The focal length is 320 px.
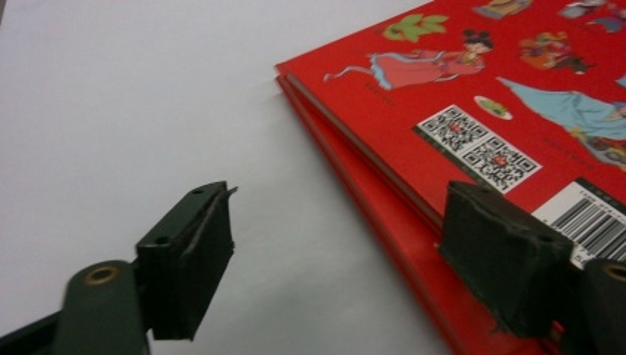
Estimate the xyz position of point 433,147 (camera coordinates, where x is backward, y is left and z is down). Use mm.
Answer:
(-126, -47, -12)

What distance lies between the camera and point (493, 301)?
0.07 meters

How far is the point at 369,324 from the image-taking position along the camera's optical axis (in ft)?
0.40

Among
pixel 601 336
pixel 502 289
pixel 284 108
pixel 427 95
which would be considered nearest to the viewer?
pixel 601 336

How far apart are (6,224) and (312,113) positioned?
15.4cm

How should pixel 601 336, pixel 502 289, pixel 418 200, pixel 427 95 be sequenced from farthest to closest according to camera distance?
pixel 427 95, pixel 418 200, pixel 502 289, pixel 601 336

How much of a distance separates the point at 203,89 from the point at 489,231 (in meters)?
0.18

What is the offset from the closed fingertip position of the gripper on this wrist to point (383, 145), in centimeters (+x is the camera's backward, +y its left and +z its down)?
(-1.6, -1.9, -2.0)

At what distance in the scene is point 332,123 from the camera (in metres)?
0.16

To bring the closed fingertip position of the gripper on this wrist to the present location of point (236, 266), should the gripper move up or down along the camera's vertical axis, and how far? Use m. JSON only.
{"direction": "down", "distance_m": 0.030}

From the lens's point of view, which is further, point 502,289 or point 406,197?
point 406,197

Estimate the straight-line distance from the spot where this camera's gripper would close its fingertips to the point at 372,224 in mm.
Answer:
33

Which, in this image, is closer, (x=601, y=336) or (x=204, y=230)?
(x=601, y=336)

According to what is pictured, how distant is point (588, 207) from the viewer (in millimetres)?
98

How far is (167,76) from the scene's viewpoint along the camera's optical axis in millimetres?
208

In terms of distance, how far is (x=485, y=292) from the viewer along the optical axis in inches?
3.06

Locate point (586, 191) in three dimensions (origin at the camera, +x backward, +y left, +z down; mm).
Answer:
(-106, -91, 5)

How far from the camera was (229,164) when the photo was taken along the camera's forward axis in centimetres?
16.7

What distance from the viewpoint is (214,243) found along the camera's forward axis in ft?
0.27

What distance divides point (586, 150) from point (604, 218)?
47 mm

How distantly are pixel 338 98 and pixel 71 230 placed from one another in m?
0.14

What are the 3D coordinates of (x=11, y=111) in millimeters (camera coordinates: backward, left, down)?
(-192, 182, -40)

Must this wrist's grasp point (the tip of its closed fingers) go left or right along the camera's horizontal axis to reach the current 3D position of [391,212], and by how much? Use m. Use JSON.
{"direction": "right", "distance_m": 0.019}

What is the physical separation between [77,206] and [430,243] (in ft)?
0.53

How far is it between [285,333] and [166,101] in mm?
152

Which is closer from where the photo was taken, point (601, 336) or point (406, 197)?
point (601, 336)

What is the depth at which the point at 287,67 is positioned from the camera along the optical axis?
17.9 cm
